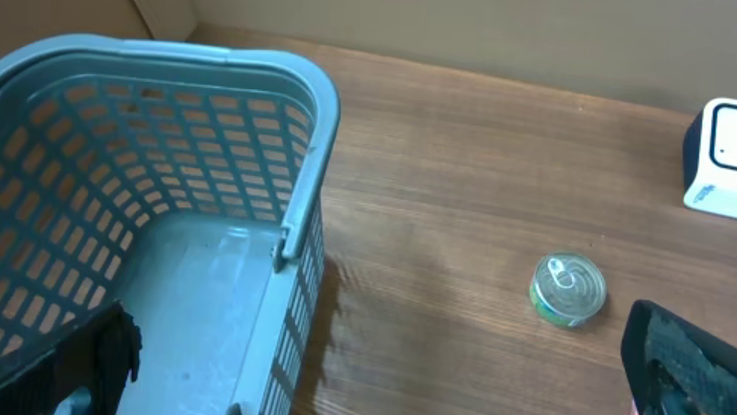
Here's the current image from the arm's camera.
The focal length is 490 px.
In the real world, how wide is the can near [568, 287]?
Roughly 7.9 cm.
